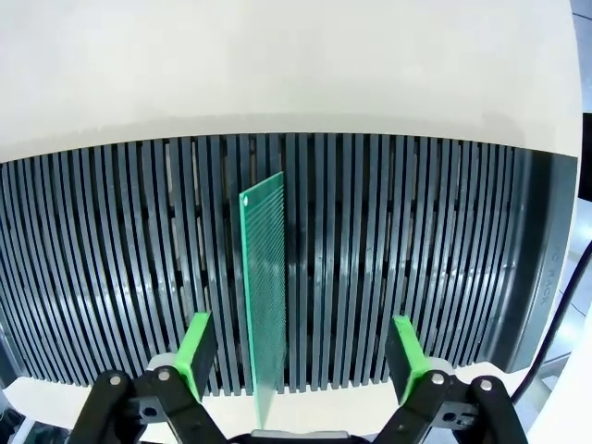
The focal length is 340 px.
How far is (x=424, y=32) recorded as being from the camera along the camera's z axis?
18.3 cm

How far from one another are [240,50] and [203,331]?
15.8 cm

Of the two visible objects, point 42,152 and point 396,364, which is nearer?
point 396,364

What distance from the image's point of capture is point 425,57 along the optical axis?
0.617ft

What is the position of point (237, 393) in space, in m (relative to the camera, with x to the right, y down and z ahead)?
(-0.043, 0.119, 0.221)

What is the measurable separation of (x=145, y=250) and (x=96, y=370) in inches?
4.53

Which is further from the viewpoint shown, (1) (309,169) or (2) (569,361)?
(2) (569,361)

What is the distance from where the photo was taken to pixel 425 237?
0.20 meters

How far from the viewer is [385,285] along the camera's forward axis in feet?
0.69

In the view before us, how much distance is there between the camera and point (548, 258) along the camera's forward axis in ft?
0.62

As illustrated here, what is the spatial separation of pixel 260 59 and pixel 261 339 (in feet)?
0.51

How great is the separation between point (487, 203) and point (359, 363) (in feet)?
0.47

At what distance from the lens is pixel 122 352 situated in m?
0.20

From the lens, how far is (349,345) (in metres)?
0.22

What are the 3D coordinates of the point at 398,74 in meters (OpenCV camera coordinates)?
(0.066, -0.101, 0.190)

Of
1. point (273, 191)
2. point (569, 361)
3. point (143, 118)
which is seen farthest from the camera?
point (569, 361)

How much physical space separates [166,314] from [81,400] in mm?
160

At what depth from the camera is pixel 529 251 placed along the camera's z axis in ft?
0.66

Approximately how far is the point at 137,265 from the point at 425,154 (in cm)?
18.6

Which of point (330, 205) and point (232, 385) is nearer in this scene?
point (330, 205)

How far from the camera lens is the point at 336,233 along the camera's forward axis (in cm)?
19.6

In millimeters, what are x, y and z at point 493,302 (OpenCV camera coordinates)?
(154, 55, 222)

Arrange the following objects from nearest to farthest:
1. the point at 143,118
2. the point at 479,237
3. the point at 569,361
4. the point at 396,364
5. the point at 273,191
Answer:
the point at 396,364 → the point at 273,191 → the point at 143,118 → the point at 479,237 → the point at 569,361
